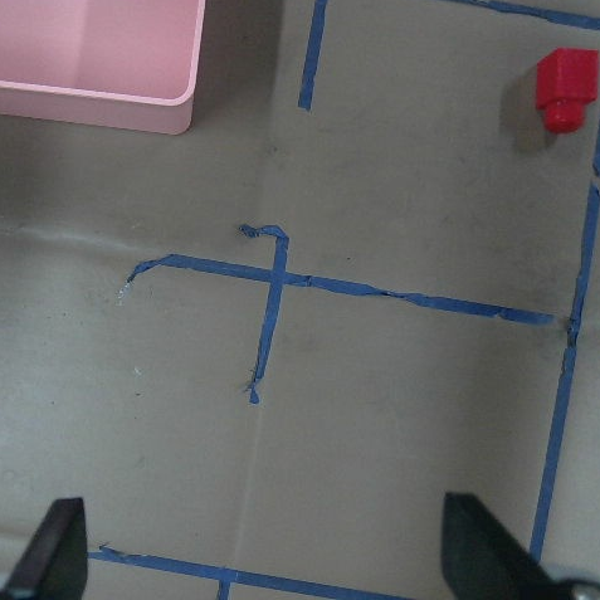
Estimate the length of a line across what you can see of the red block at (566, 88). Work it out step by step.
Physical span ≈ 6.2 cm
Edges: (564, 134), (568, 47)
Span in the image = sqrt((568 - 564)^2 + (134 - 47)^2) = 87 px
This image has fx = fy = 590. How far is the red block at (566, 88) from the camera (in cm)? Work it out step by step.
Distance from the camera = focal length * physical span / span in the image = 590 * 6.2 / 87 = 42.0 cm
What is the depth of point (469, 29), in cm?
46.2
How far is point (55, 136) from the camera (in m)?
0.47
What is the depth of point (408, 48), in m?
0.46
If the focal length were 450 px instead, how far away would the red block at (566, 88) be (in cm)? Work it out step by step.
Distance from the camera = focal length * physical span / span in the image = 450 * 6.2 / 87 = 32.1 cm
